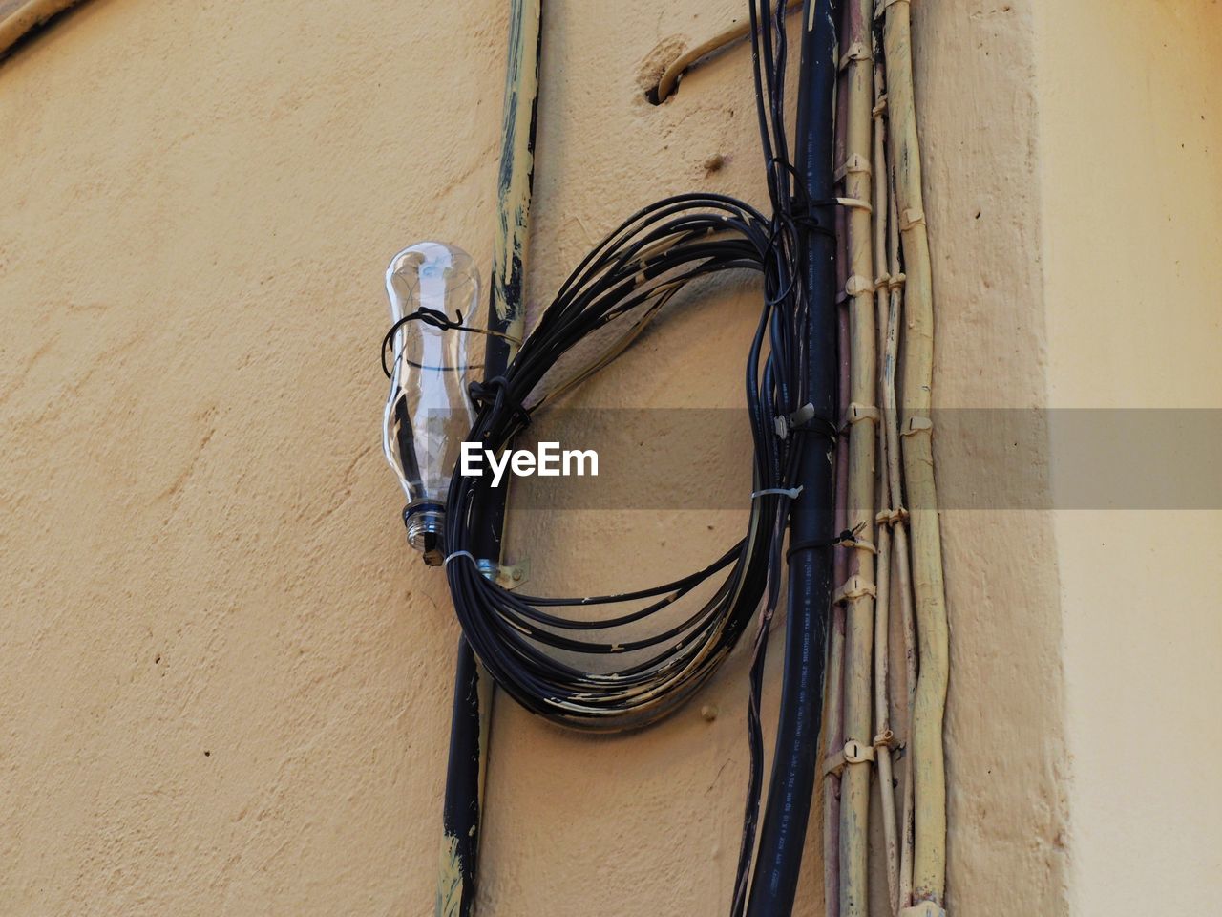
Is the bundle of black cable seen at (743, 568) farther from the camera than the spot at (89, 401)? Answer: No.
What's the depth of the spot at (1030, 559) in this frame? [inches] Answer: Roughly 51.2 in.
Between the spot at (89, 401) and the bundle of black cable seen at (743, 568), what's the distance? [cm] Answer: Roughly 79.4 cm.
